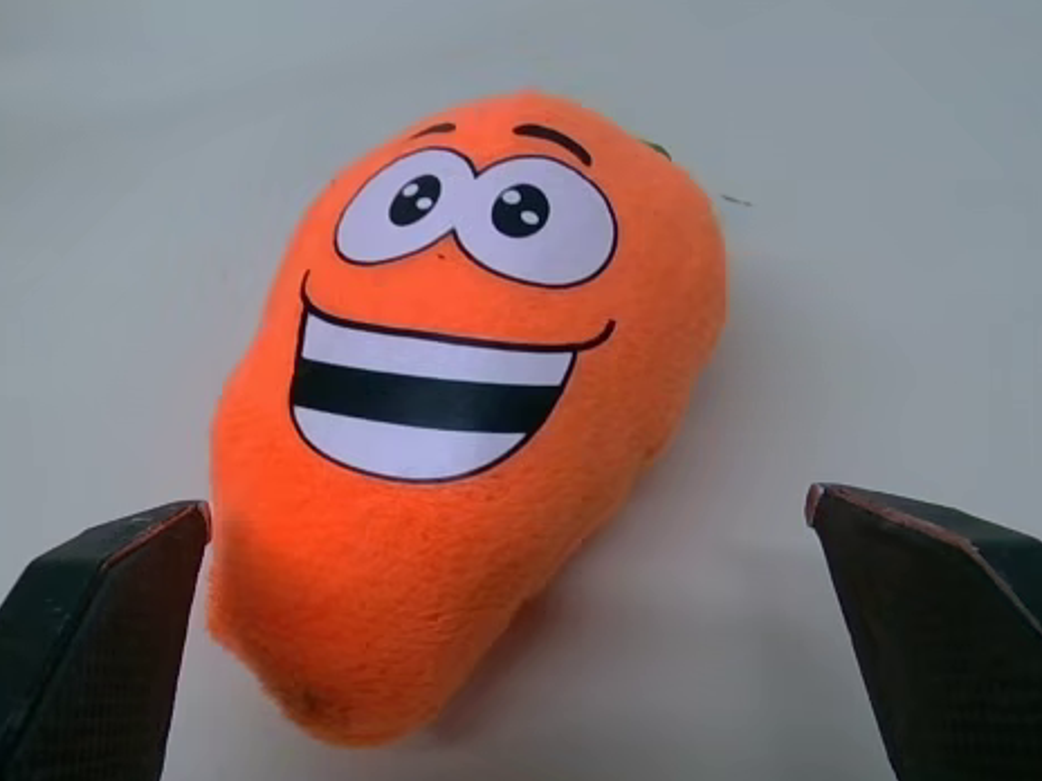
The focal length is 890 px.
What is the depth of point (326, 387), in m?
0.11
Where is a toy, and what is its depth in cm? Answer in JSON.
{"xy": [490, 328], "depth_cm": 10.7}
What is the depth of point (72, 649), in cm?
6.7
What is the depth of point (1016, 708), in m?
0.07
